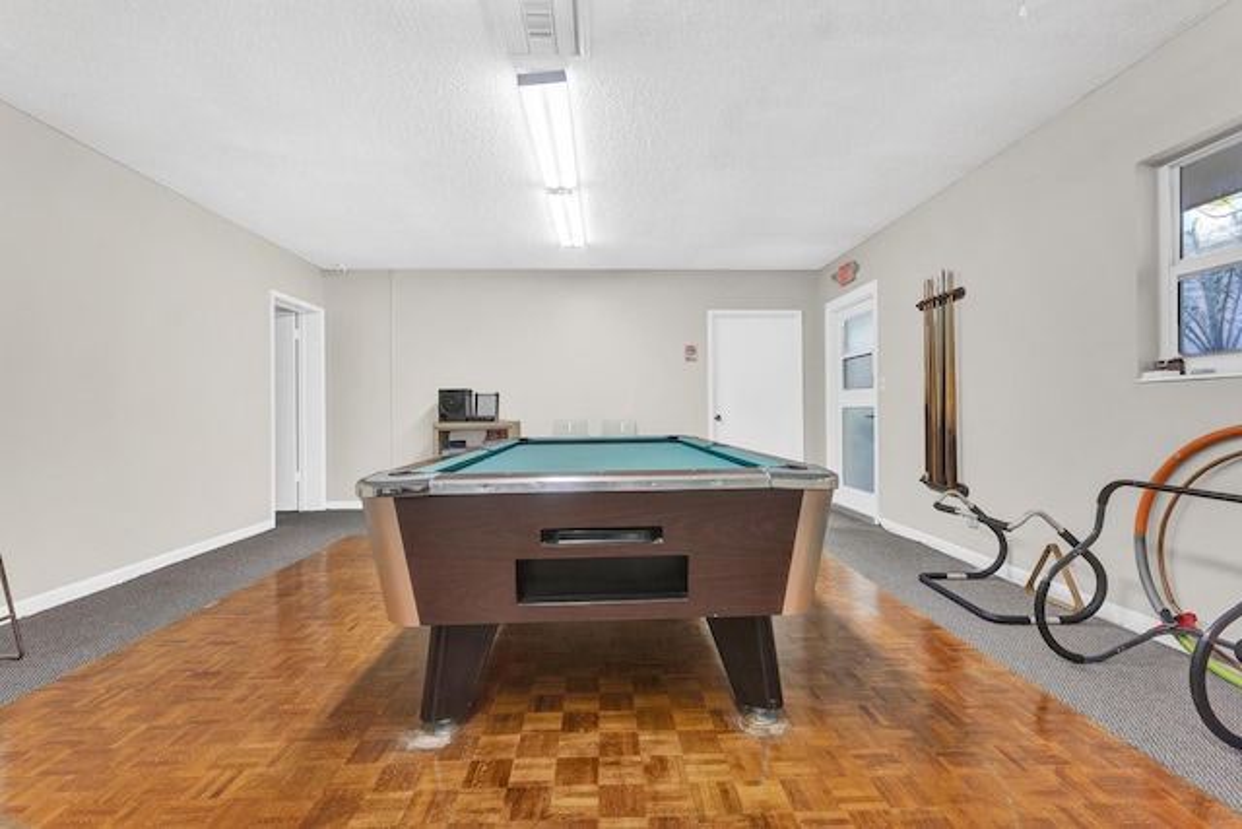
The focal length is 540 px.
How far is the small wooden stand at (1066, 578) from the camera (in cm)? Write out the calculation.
Edge pixels: (1027, 577), (1084, 605)
Real size ≈ 30.0 cm
Size in pixels = sqrt((1084 - 1027)^2 + (605 - 577)^2) = 64 px
Distance = focal length * real size / size in pixels = 540 * 30.0 / 64 = 253.1 cm
